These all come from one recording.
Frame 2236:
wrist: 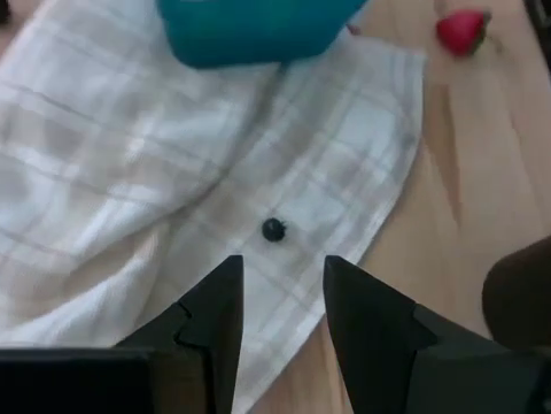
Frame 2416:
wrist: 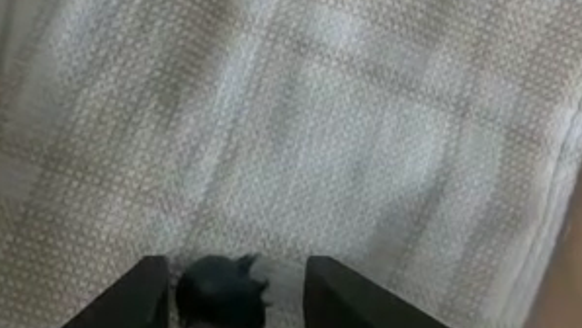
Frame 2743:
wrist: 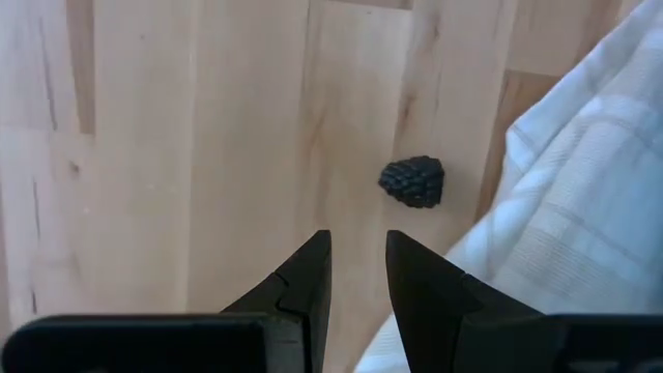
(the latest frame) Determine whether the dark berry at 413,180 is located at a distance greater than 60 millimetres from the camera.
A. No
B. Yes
B.
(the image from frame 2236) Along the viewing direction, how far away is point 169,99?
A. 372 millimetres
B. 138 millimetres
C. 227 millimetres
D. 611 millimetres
C.
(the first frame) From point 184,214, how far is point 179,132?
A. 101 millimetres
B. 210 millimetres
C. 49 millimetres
C.
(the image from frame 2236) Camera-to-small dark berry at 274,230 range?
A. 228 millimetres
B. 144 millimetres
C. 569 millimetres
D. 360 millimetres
A.
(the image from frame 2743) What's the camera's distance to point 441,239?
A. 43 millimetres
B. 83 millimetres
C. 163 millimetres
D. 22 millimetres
C.
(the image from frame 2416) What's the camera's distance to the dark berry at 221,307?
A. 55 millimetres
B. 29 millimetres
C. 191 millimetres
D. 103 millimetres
D.
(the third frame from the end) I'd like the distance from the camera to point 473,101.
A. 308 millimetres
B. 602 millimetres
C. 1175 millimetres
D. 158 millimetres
A.
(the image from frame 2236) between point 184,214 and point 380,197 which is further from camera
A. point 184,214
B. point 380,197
B.
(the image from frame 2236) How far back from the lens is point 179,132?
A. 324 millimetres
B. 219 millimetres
B.
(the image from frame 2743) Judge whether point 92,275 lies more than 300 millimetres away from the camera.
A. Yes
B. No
B.
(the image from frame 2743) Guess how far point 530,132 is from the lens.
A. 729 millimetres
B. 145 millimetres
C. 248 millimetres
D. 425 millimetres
B.
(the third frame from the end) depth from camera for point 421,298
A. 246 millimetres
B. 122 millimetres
A.
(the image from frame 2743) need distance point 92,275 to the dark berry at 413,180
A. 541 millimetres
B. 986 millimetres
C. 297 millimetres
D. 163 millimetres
D.
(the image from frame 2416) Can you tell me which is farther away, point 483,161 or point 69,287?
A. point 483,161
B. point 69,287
A.
